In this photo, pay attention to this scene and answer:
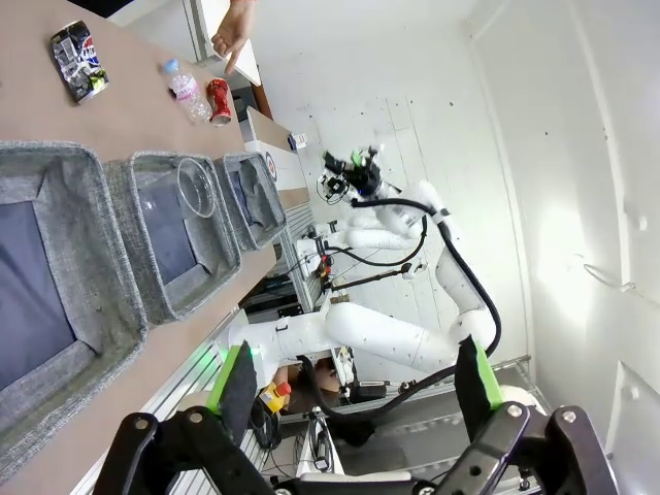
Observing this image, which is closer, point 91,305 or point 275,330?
point 91,305

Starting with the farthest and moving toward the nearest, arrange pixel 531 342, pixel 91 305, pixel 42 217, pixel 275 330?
1. pixel 531 342
2. pixel 275 330
3. pixel 91 305
4. pixel 42 217

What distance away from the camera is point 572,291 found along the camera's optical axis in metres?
2.581

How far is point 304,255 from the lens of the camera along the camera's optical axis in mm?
2077

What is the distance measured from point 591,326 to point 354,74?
119.18 inches

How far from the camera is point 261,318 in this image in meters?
2.151

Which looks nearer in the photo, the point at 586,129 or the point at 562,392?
the point at 586,129

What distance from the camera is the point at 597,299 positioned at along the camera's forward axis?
2.241 metres

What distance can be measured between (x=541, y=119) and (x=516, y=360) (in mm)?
2642

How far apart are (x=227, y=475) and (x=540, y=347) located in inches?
159.42

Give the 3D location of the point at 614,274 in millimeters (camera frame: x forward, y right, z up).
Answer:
(1987, 1850, -149)

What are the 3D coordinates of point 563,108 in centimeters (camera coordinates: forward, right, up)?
(208.0, 155.7, 97.3)

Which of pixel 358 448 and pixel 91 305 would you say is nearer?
pixel 91 305

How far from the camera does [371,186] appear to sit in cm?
100.7

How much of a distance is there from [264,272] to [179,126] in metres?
0.471

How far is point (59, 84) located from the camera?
359mm

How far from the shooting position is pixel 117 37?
497mm

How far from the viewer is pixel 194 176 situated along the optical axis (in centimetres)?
65.4

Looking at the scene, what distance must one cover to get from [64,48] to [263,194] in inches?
27.09

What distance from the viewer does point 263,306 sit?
252.5 cm

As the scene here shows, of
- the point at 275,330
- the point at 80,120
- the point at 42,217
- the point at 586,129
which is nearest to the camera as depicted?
the point at 42,217

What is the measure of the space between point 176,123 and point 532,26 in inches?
100.05

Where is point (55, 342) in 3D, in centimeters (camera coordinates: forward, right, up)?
(30.1, -28.6, -9.3)
